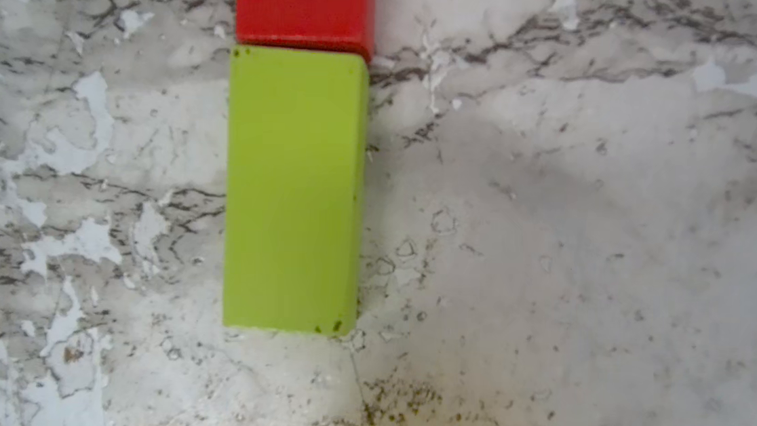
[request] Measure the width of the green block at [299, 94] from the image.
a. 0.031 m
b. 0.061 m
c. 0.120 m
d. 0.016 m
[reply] a.
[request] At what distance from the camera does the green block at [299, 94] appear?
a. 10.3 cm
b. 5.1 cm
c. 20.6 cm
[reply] a.
